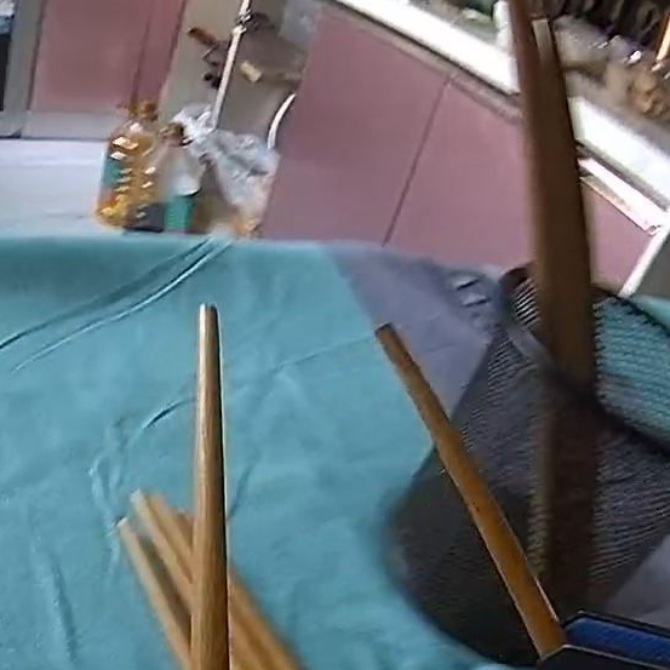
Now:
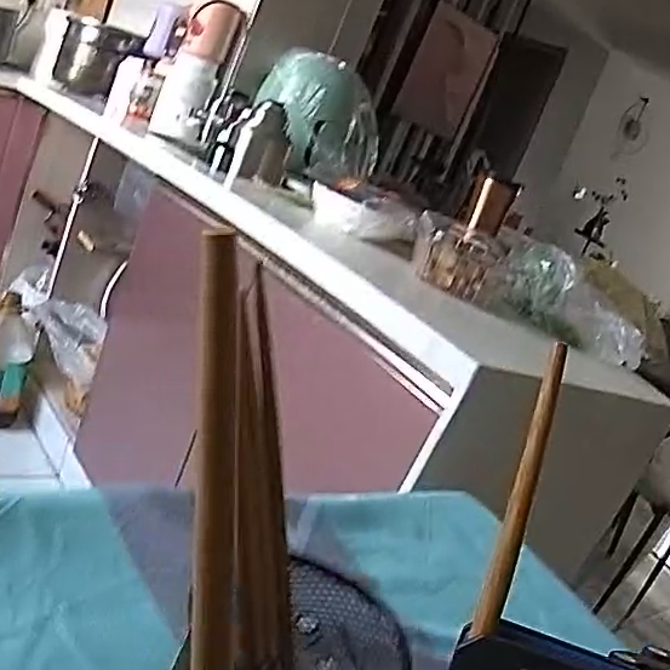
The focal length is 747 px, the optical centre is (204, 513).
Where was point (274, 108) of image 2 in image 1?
out of view
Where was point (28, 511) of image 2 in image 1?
[240, 259]
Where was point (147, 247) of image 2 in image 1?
[319, 70]
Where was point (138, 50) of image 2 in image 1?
out of view
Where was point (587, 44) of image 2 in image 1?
out of view
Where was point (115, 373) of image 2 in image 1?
[289, 200]
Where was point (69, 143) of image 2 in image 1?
out of view
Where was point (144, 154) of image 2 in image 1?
out of view
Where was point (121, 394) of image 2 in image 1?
[297, 221]
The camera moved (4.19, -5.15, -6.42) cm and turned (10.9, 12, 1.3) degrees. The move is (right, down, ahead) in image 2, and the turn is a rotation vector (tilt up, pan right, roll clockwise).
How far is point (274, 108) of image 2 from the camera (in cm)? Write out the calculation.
In image 1: out of view, so can't triangulate
Estimated depth ~ 128.7 cm
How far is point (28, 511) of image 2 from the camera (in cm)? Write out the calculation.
In image 1: (240, 259)
Lens distortion: too large to triangulate
Estimated depth ~ 40.8 cm
